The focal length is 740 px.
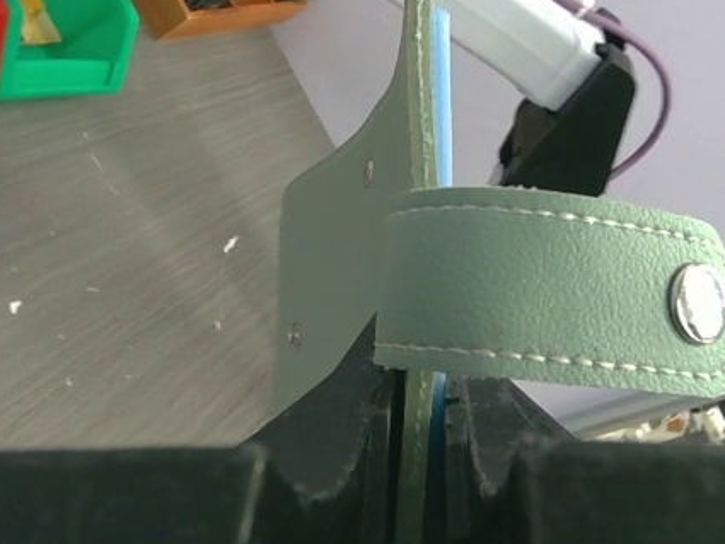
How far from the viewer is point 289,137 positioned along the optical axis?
87.5cm

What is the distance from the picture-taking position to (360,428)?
3.32 inches

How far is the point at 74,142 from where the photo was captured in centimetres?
61.0

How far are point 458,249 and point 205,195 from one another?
0.656 metres

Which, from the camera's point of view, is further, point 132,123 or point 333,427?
point 132,123

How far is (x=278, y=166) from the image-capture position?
835 millimetres

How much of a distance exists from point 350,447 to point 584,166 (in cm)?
42.8

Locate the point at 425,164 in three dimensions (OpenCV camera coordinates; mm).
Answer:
(11, -18, 120)

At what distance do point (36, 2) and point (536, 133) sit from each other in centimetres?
41.5

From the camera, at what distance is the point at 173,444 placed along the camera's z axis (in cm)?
61.6

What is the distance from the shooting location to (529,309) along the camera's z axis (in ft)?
0.267

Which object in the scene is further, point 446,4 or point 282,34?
point 282,34

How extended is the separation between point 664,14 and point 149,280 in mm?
610

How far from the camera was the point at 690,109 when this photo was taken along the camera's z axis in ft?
2.647

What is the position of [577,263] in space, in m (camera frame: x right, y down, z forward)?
(0.024, -0.001, 0.082)

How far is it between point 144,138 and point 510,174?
0.347 m

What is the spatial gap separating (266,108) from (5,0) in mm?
379

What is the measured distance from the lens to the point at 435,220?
0.087m

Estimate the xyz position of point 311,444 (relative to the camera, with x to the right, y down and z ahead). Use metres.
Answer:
(-0.005, 0.018, 0.080)

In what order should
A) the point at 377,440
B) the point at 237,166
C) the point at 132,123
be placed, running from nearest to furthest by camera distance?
1. the point at 377,440
2. the point at 132,123
3. the point at 237,166

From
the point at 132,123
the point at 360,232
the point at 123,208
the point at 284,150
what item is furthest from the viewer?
the point at 284,150

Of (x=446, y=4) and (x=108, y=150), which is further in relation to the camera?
(x=108, y=150)

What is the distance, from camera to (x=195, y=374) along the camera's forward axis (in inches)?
24.68
